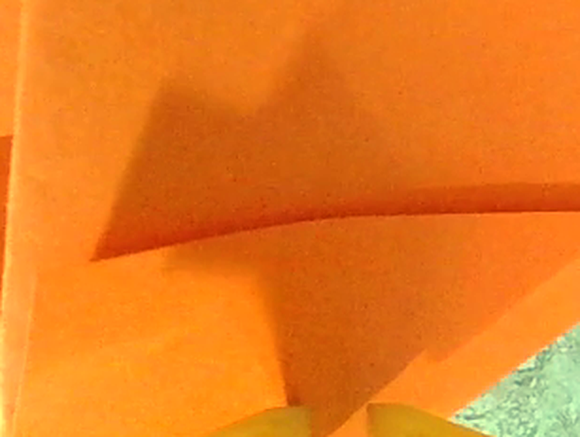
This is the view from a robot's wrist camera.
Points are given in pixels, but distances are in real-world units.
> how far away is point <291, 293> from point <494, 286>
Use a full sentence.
The segment joining point <494, 286> and point <291, 293> has a length of 2.7 centimeters.
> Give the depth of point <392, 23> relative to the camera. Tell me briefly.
Point <392, 23> is at a depth of 8.0 centimeters.
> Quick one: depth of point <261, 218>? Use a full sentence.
Seen from the camera, point <261, 218> lies at a depth of 8.3 centimeters.
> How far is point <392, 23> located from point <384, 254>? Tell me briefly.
As the crow flies, point <392, 23> to point <384, 254> is 2.7 centimeters.
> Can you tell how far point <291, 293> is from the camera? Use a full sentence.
Relative to the camera, point <291, 293> sits at a depth of 8.6 centimeters.
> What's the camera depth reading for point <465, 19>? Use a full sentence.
From the viewpoint of this photo, point <465, 19> is 8.2 centimeters away.
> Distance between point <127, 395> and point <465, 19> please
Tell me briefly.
The estimated distance from point <465, 19> to point <127, 395> is 5.7 centimeters.
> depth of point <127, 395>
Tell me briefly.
In camera coordinates, point <127, 395> has a depth of 8.6 centimeters.
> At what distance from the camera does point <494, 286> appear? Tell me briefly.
Along the camera's viewing axis, point <494, 286> is 9.5 centimeters out.
